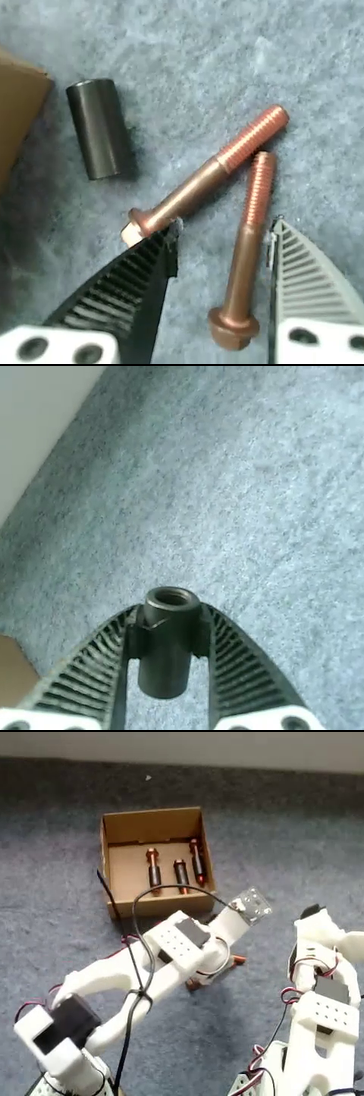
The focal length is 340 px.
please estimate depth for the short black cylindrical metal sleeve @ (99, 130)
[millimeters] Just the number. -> 123
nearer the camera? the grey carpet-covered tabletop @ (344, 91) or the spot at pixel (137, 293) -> spot at pixel (137, 293)
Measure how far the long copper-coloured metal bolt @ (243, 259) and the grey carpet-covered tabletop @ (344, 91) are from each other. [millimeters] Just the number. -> 73
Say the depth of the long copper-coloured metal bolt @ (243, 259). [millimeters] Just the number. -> 129
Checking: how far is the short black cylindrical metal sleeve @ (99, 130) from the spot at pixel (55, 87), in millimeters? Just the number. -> 32
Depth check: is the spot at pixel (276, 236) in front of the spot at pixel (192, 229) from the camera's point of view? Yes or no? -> Yes
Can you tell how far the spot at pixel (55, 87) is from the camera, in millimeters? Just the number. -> 137
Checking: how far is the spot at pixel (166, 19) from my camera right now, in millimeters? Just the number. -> 129
